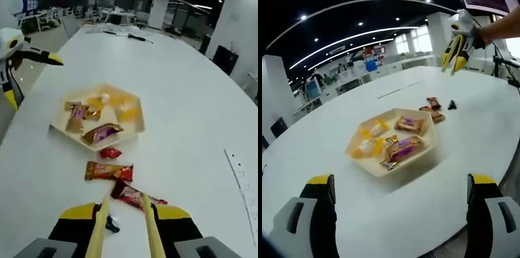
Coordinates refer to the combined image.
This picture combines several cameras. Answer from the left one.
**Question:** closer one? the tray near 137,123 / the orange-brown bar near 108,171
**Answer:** the orange-brown bar

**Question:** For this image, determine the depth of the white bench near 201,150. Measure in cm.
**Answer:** ~35.2 cm

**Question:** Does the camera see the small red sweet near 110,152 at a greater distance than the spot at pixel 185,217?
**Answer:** yes

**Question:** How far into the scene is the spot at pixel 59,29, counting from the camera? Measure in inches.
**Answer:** ~173.3 in

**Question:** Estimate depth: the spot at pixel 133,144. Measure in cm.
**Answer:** ~32.4 cm

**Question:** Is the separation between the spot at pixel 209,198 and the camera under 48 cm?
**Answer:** yes

